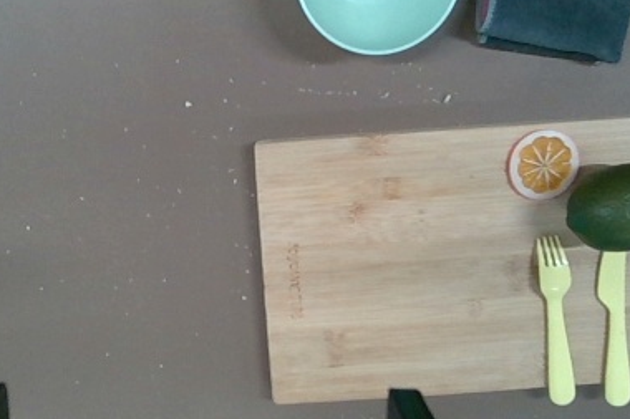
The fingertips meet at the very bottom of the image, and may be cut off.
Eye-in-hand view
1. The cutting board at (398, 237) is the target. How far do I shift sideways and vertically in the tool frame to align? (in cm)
14.2 cm to the right and 4.0 cm down.
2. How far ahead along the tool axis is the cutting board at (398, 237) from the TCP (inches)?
14.5 in.
